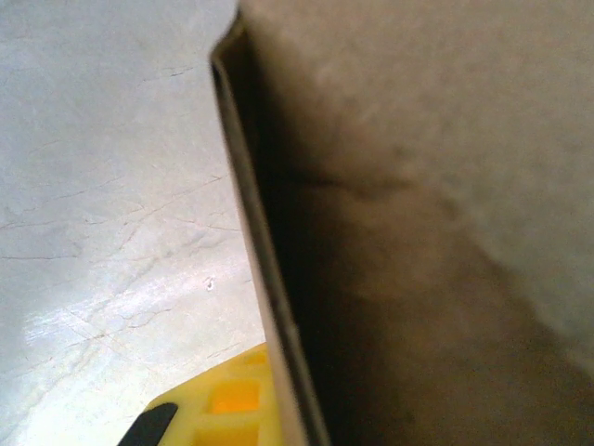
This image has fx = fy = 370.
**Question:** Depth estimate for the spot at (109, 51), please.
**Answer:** ~0.225 metres

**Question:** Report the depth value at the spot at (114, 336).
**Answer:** ~0.279 metres

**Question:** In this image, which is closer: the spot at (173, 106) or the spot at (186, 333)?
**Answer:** the spot at (173, 106)

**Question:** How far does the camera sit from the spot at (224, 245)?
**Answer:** ~0.307 metres

